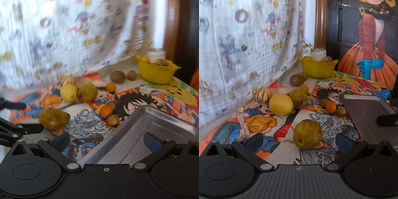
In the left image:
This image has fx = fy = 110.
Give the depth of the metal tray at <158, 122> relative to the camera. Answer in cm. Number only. 26.9
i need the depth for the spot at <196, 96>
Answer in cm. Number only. 39.0
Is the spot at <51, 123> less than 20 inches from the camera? yes
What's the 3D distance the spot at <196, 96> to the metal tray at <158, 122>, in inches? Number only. 12.7
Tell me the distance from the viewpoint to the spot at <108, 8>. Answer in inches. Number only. 12.4
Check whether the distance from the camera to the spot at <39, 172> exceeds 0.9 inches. yes
